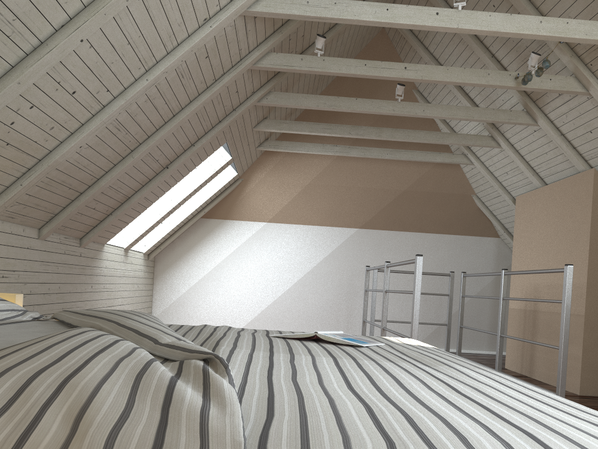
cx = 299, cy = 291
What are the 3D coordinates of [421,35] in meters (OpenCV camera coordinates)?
(0.97, -2.03, 4.08)

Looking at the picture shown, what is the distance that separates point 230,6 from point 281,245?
3.41 metres

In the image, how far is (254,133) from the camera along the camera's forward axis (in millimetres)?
4324

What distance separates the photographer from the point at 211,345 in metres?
1.19

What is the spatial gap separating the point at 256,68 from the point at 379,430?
282 cm

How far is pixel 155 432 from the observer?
54cm

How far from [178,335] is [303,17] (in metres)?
1.88

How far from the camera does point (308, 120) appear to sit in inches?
194

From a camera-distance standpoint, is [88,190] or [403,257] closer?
[88,190]

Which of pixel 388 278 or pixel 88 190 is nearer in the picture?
pixel 88 190

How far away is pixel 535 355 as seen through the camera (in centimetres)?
410

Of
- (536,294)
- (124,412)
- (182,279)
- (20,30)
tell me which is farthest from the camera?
(182,279)

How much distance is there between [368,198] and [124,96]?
3.49 meters

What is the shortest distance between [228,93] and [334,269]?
2774 mm

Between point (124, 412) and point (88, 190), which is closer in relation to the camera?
point (124, 412)

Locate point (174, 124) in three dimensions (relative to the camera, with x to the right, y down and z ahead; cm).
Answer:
(-70, -94, 288)

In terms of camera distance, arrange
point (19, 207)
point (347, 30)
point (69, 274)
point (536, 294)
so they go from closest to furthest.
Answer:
1. point (19, 207)
2. point (69, 274)
3. point (347, 30)
4. point (536, 294)

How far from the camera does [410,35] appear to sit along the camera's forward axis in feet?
13.6

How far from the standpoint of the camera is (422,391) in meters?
0.84

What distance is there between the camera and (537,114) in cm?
358

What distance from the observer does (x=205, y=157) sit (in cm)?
392

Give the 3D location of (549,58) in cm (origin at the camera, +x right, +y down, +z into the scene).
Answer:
(154, -143, 316)

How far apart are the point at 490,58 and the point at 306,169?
212cm
